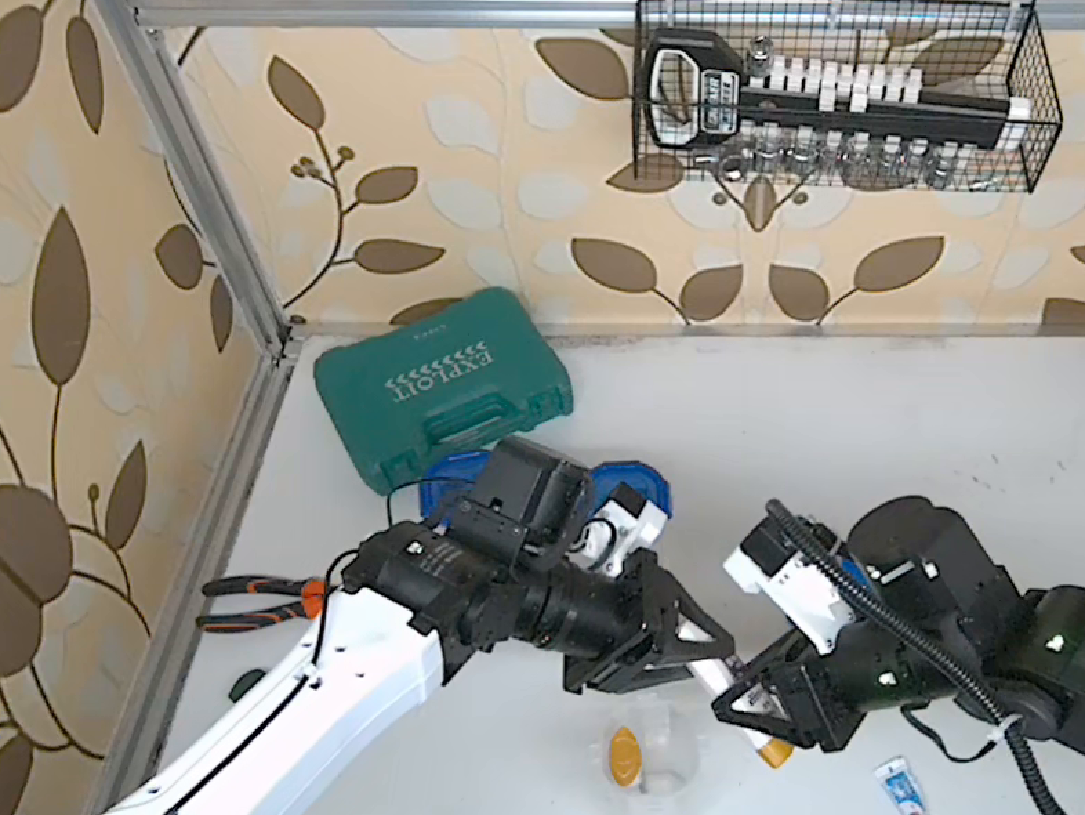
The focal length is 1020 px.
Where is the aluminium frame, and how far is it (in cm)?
(152, 20), 95.5 cm
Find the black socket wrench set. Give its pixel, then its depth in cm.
(751, 101), 86.4 cm
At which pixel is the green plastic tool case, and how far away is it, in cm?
(392, 404), 110.9 cm
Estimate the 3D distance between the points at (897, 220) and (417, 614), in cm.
79.6
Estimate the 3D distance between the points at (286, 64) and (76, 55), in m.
0.182
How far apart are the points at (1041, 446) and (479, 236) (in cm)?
68.0
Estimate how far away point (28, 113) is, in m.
0.822
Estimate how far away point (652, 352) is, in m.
1.225
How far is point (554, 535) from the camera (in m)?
0.638
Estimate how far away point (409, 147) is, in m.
1.079
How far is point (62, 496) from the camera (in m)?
0.882
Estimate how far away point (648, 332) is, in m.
1.255
